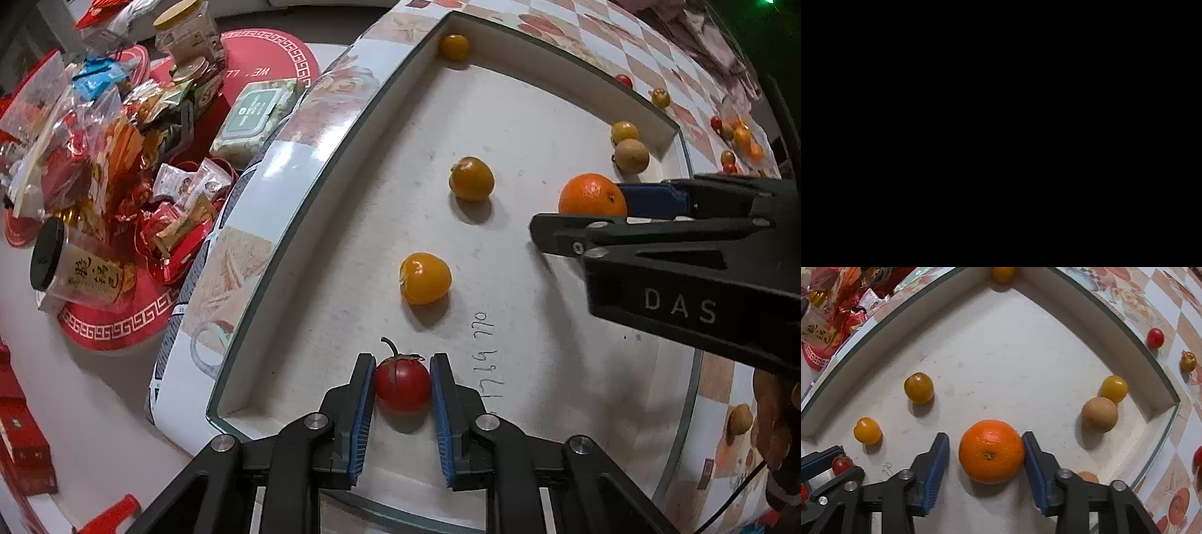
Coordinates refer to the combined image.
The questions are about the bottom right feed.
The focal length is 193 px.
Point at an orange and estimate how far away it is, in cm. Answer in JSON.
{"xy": [991, 451], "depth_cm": 9.7}
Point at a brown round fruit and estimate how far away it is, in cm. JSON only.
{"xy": [1100, 414], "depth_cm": 10.7}
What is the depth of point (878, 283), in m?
0.370
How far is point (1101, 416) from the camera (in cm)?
10.7
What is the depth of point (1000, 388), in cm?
13.9
